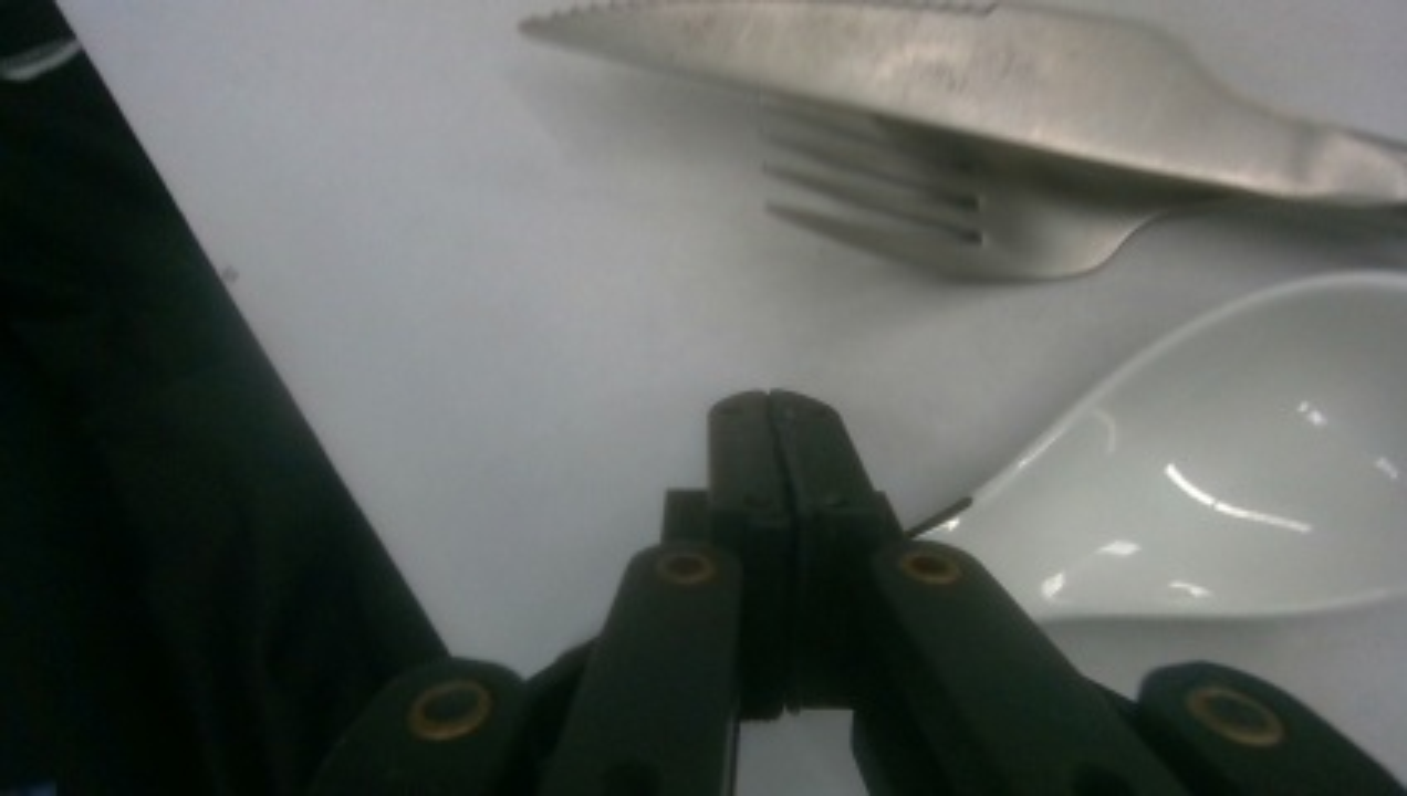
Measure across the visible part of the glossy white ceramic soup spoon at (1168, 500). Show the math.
Real span ~ 3.6 cm
Opposite edges: (1166, 339), (1171, 617)
Apparent span = sqrt((1171 - 1166)**2 + (617 - 339)**2) = 278 px
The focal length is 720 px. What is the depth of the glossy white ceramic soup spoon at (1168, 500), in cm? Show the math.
Depth = focal length * real span / apparent span = 720 * 3.6 / 278 = 9.3 cm
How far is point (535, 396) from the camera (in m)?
0.123
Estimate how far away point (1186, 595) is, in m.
0.089
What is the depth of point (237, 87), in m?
0.139
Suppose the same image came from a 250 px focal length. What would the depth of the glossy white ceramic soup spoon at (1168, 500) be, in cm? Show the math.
Depth = focal length * real span / apparent span = 250 * 3.6 / 278 = 3.2 cm
